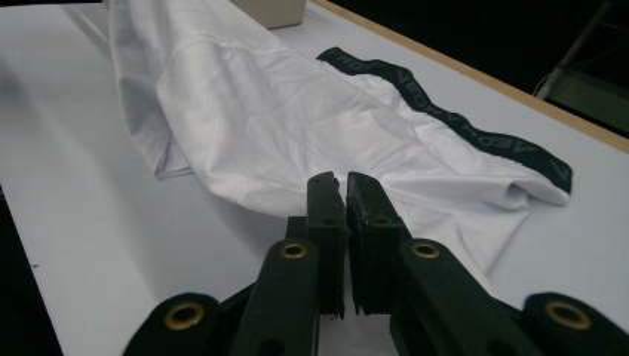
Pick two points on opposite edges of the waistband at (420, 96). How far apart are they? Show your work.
Actual size ≈ 29.4 cm
Endpoints: (333, 47), (571, 181)
Size in the image = √((571 - 333)² + (181 - 47)²) = 273 px
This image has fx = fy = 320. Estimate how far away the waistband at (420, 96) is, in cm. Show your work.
Depth = focal length × actual size / size in the image = 320 × 29.4 / 273 = 34.5 cm
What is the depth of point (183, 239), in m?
0.198
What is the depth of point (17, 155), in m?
0.228
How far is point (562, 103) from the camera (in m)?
1.487
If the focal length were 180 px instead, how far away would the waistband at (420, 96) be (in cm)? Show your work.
Depth = focal length × actual size / size in the image = 180 × 29.4 / 273 = 19.4 cm
